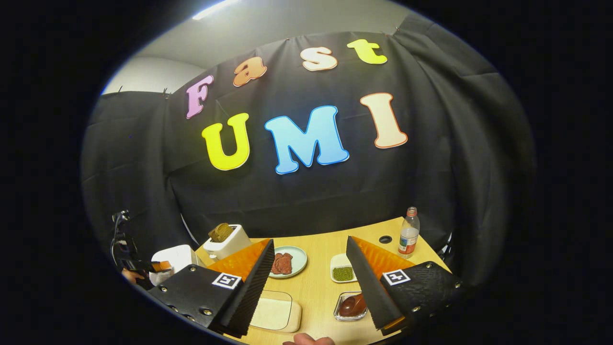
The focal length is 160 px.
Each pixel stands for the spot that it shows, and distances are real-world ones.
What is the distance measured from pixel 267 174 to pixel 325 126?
37.3cm

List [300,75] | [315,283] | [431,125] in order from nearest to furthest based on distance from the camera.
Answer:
1. [315,283]
2. [431,125]
3. [300,75]

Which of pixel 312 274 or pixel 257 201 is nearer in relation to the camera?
pixel 312 274

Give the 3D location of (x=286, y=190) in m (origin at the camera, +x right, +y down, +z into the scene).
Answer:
(-0.101, 0.086, 0.734)

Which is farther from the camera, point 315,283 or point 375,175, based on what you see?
point 375,175

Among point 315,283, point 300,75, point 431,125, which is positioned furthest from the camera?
point 300,75

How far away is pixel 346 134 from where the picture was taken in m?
0.649

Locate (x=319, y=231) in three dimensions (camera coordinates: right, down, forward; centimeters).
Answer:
(6.3, 33.3, 75.1)

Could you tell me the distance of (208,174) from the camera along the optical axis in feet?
2.446

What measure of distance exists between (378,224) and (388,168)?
302 millimetres

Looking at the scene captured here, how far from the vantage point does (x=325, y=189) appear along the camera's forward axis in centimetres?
70.7

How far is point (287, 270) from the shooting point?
0.457 meters

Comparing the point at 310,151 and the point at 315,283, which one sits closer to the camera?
the point at 315,283

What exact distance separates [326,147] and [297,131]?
156 millimetres

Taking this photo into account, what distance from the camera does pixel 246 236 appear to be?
24.71 inches

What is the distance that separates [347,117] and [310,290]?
30.71 inches

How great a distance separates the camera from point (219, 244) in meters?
0.458

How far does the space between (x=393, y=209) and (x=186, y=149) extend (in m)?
1.213

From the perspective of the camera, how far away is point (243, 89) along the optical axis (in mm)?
665

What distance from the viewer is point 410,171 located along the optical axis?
62.6 cm

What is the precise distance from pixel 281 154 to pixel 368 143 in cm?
40.1

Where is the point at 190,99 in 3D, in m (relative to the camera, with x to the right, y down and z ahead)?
(-0.750, -0.546, 0.650)

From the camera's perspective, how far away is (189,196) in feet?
2.367
